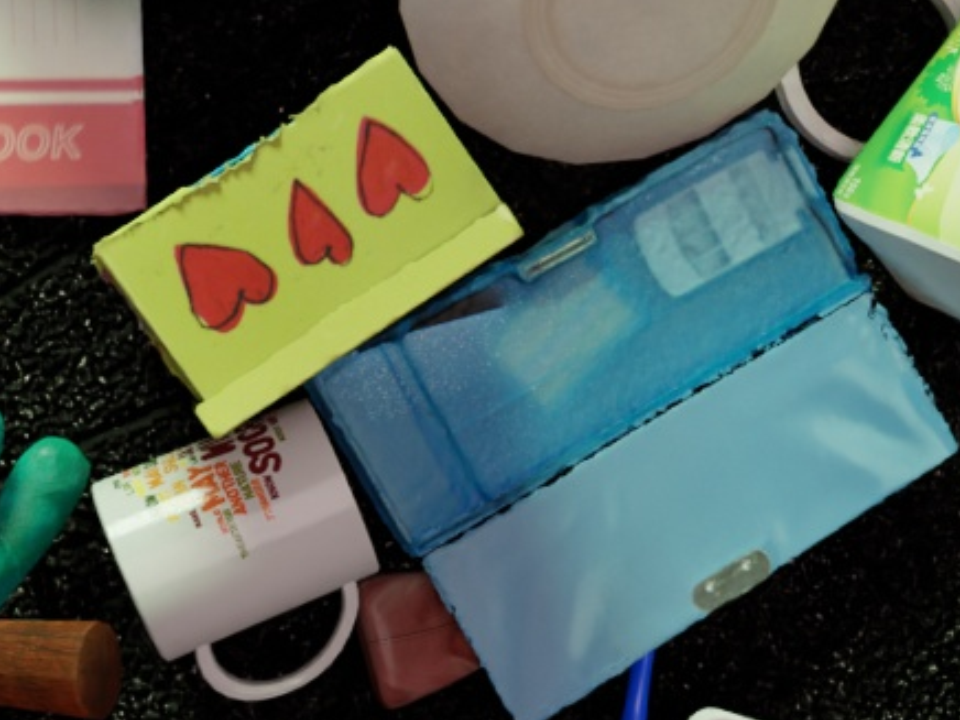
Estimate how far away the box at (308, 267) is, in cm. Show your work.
Endpoints: (153, 343), (459, 138)
True size: about 13.2 cm
Size in the image = sqrt((459 - 153)^2 + (343 - 138)^2) = 368 px
Focal length: about 2020 px
Distance from the camera = focal length * true size / size in the image = 2020 * 13.2 / 368 = 72.5 cm
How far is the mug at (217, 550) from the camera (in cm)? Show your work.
Endpoints: (193, 443), (294, 692)
True size: about 10.6 cm
Size in the image = sqrt((294 - 193)^2 + (692 - 443)^2) = 269 px
Distance from the camera = focal length * true size / size in the image = 2020 * 10.6 / 269 = 79.6 cm
